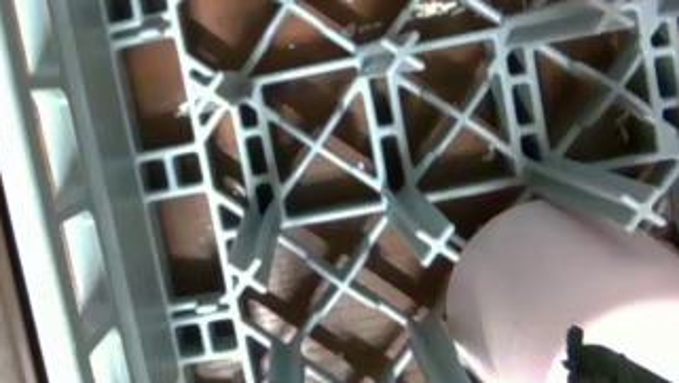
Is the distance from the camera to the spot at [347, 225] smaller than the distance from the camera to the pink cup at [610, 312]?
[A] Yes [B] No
B
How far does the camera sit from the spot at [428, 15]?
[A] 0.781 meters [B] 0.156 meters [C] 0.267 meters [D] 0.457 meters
C
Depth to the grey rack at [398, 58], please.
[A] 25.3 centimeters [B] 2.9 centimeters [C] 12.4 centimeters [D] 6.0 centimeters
A
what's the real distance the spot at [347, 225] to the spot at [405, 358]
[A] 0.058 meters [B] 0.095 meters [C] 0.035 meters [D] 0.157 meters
A
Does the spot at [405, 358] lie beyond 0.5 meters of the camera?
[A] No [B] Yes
A
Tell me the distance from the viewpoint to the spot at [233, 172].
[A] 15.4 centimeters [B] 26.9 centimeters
B
